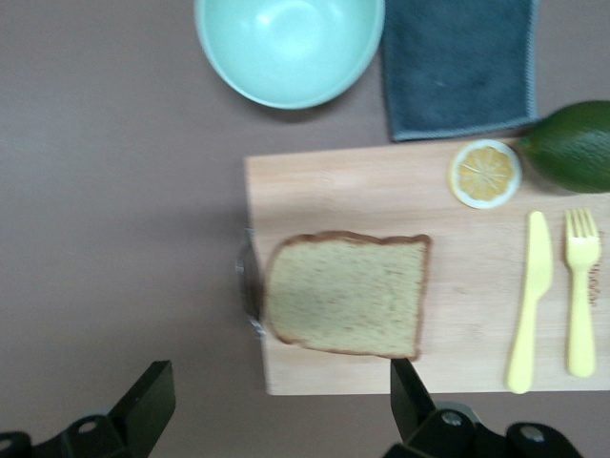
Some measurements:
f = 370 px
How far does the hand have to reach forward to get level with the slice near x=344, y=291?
16.4 centimetres.
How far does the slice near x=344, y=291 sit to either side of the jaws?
Right: 4.6 centimetres.
